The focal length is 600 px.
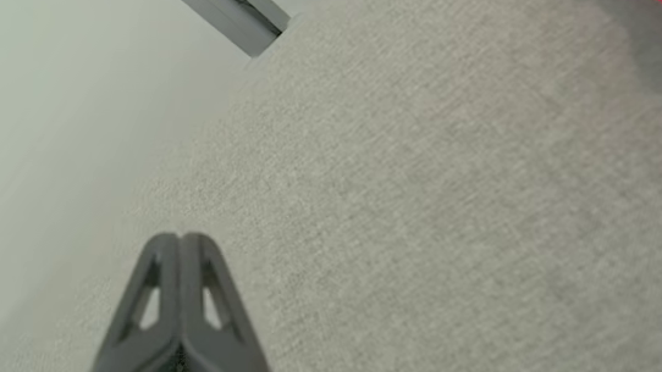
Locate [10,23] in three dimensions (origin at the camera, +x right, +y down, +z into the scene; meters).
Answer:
(-0.361, -0.189, 0.633)

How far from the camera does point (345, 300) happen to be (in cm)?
21.0

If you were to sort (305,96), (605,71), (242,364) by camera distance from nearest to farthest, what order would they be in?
(242,364) < (605,71) < (305,96)

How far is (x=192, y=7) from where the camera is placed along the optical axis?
67.6 centimetres

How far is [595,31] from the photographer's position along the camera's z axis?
0.208m

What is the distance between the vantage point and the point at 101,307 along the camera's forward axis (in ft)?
1.114

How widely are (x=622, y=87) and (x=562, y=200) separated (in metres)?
0.037

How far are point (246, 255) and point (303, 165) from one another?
0.048m

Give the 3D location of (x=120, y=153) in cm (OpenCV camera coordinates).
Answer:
(-27.4, -4.6, 75.9)

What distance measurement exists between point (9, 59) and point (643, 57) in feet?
2.180

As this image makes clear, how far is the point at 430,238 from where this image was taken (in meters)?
0.203

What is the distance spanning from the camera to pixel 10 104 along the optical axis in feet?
2.249

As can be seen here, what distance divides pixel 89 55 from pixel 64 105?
0.077 meters

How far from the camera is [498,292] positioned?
177 millimetres

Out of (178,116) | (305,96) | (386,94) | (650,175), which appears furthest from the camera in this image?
(178,116)

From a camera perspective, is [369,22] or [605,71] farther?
[369,22]

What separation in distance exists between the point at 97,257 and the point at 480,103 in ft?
0.940

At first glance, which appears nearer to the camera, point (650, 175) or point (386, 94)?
point (650, 175)

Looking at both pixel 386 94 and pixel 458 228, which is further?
pixel 386 94

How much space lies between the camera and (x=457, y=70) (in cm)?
24.2

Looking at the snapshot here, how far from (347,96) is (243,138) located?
0.258ft

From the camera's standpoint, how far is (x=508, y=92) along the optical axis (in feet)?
0.713

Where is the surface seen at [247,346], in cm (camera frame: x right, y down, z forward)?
(-1.1, 2.1, 7.6)
